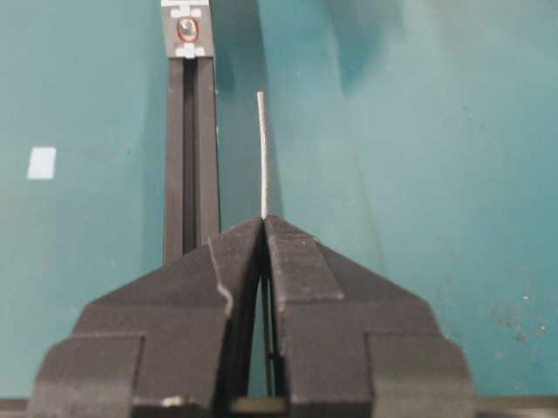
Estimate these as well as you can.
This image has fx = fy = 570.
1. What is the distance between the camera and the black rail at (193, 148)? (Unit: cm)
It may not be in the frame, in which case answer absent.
Around 22.2 cm.
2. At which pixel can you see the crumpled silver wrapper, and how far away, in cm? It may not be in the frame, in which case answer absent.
absent
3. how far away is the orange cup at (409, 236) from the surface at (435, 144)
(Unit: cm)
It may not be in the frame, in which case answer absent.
absent
